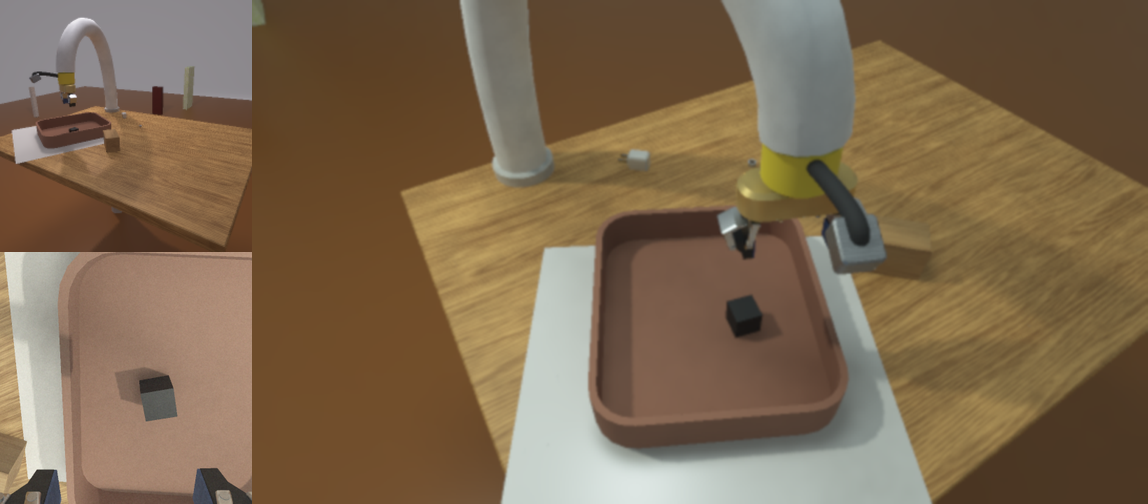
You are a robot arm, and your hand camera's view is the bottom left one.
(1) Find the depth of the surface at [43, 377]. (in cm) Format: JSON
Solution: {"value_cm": 28}
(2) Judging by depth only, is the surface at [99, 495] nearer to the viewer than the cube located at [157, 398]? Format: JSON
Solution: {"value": false}
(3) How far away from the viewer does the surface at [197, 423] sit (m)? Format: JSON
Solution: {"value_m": 0.30}
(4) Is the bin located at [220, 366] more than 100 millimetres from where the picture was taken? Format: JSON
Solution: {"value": true}
